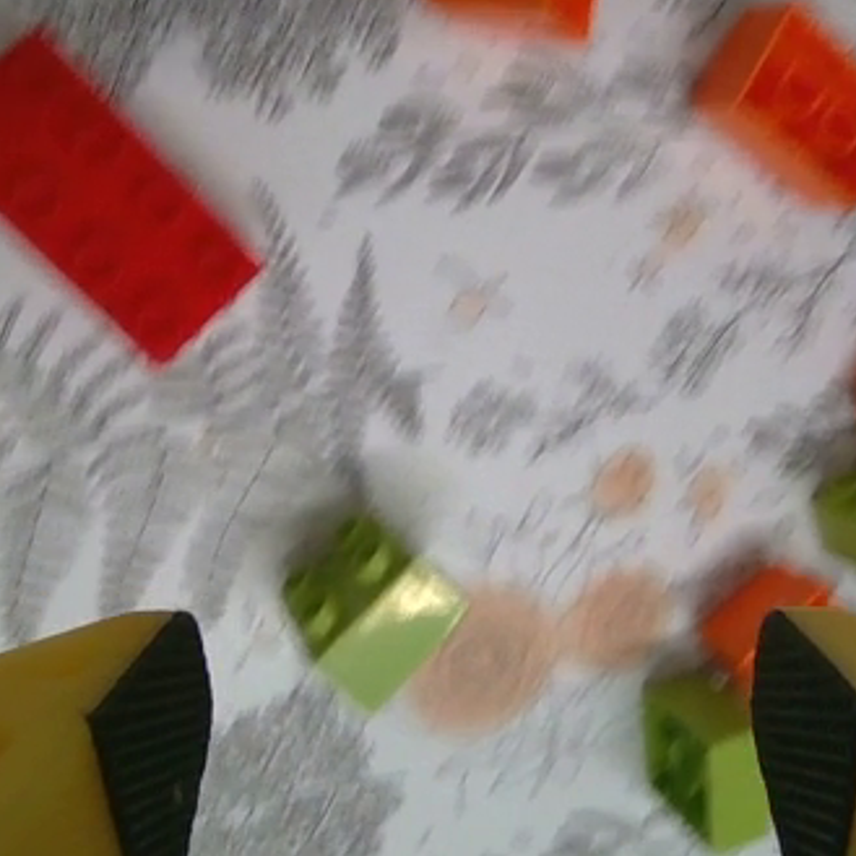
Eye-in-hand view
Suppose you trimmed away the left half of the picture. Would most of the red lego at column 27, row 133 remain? No
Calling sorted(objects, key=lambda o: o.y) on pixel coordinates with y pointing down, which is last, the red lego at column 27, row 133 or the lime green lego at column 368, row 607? The lime green lego
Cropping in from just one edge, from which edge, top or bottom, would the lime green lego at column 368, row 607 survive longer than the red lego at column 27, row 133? Top
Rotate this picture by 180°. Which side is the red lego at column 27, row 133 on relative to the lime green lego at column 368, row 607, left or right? Right
